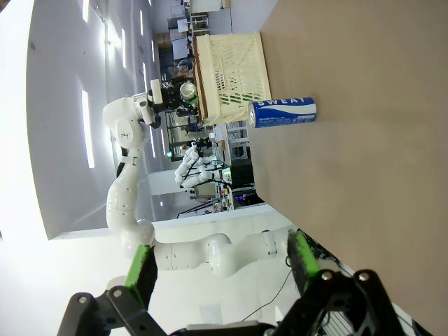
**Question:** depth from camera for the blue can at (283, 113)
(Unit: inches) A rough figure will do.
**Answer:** About 18 in.

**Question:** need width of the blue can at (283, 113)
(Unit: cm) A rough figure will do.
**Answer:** Somewhere near 5 cm.

